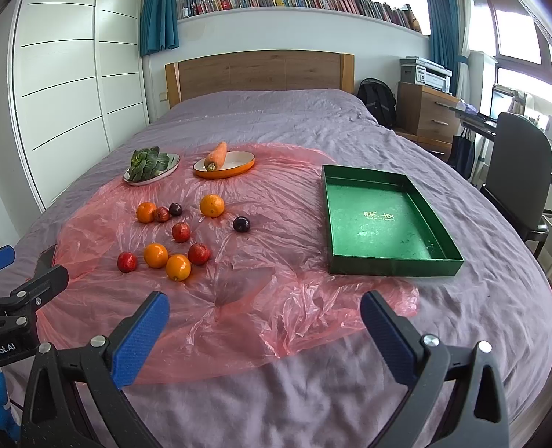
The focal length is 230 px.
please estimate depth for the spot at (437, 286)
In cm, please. roughly 24.9 cm
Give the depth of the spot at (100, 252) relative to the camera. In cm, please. roughly 31.6 cm
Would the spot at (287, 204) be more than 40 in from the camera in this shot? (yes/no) no
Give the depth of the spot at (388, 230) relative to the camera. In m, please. roughly 0.362 m
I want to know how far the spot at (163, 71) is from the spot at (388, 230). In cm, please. roughly 211.7 cm
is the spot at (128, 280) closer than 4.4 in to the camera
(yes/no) no
